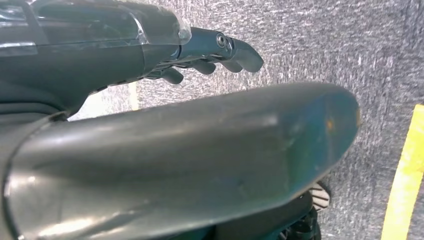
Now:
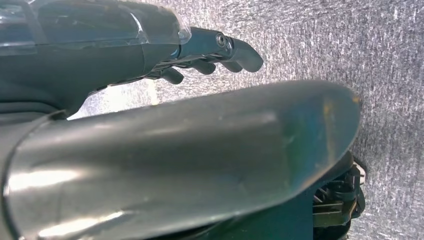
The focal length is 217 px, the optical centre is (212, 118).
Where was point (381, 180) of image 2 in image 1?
[343, 205]
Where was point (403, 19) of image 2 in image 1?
[365, 65]
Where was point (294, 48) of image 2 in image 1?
[273, 77]
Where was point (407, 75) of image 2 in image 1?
[367, 114]
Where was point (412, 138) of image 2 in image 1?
[369, 168]
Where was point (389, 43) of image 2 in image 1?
[353, 84]
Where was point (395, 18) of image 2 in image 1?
[359, 64]
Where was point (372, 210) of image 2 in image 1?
[334, 231]
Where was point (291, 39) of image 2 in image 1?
[271, 69]
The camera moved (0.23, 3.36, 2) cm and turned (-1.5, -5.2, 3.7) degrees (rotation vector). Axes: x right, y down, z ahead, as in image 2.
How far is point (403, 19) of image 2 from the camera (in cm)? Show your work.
In image 1: (365, 65)
Lens distortion: small
With the camera's turn undone = (365, 65) rotated by (1.5, 5.2, -3.7) degrees = (394, 44)
Parallax in y = 44 - 19 = 25 px
Pixels from centre = 44 - 118 = -74 px
Depth = (focal length · move down - pixels from centre · move ahead) / parallax = (217 · 3.36 - (-74) · 2) / 25 = (729.12 - (-148)) / 25 = 877.12 / 25 = 35.1 cm
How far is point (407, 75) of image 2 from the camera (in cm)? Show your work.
In image 1: (367, 114)
Lens distortion: small
With the camera's turn undone = (367, 114) rotated by (1.5, 5.2, -3.7) degrees = (398, 96)
Parallax in y = 96 - 75 = 21 px
Pixels from centre = 96 - 118 = -22 px
Depth = (focal length · move down - pixels from centre · move ahead) / parallax = (217 · 3.36 - (-22) · 2) / 21 = (729.12 - (-44)) / 21 = 773.12 / 21 = 36.8 cm
